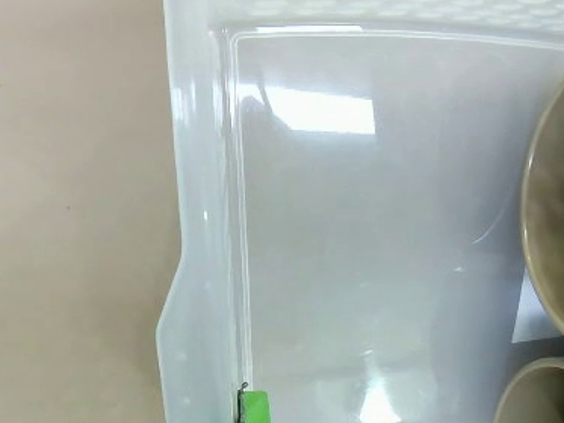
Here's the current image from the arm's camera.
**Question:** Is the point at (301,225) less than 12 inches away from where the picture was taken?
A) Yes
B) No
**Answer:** A

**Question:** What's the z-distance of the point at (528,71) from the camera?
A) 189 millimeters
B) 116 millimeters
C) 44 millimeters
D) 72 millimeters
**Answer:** A

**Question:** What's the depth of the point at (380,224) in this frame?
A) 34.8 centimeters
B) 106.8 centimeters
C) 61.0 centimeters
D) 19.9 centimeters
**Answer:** D

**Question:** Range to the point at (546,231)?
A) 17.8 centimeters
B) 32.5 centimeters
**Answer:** A

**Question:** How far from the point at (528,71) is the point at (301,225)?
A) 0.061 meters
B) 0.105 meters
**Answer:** B

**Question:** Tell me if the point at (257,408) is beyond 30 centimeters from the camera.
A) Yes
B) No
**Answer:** B

